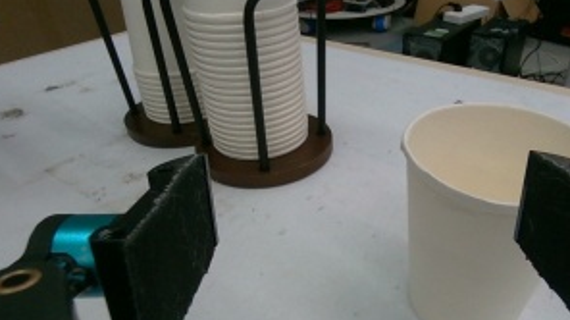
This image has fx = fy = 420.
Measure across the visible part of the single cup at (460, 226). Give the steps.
Real span: about 10.5 cm
Endpoints: (413, 309), (528, 110)
Span in the image = sqrt((528 - 413)^2 + (309 - 110)^2) = 230 px
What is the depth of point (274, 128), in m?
0.295
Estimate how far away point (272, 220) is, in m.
0.269
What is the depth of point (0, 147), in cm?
36.2
